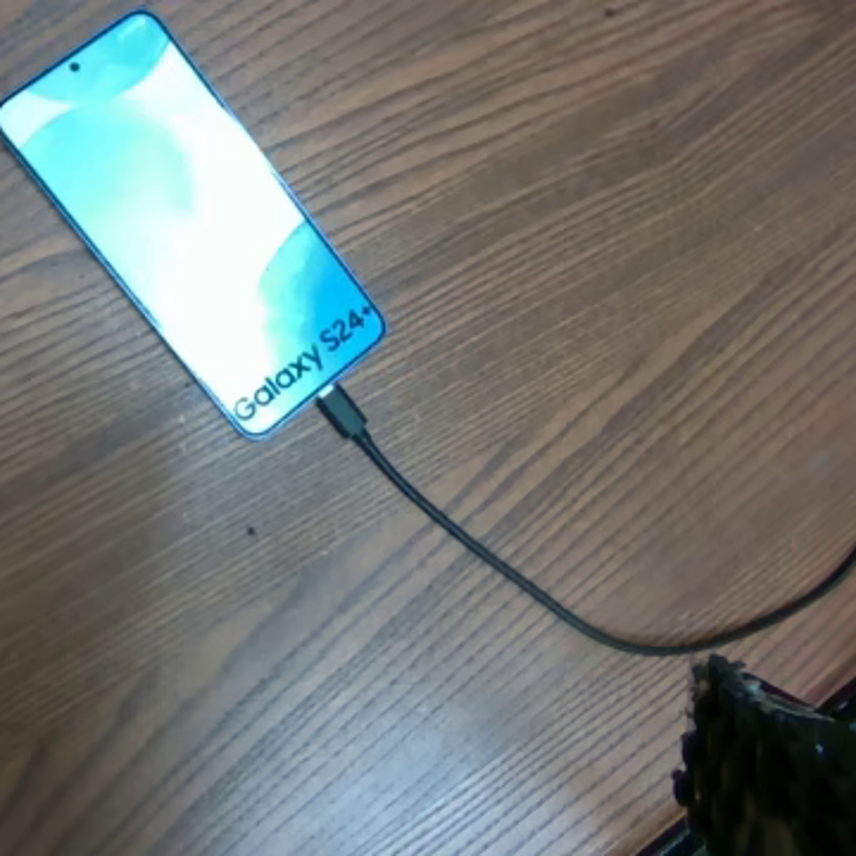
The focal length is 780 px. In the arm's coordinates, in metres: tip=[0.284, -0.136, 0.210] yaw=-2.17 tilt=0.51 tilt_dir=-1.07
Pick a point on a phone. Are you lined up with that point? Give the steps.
Phone: pixel (131, 143)
Spot straight below the gripper: (199, 507)
Error right in the image ≈ -0.028 m
Error up in the image ≈ 0.140 m
Image right, in the arm's axes = (cos(yaw), sin(yaw)) = (cos(-2.17), sin(-2.17)) = (-0.564, -0.826)
Image up, in the arm's axes = (-sin(yaw), cos(yaw)) = (0.826, -0.564)
Move = error right * image right + error up * image up = -0.028 * (-0.564, -0.826) + 0.140 * (0.826, -0.564) = (0.131, -0.056) m
Goal = tip + move = (0.284, -0.136) + (0.131, -0.056) = (0.415, -0.192) m
Distance to move = sqrt(0.131^2 + (-0.056)^2) = 0.142 m
Lined up (within 0.02 m)? 0.142 >= 0.02, so no
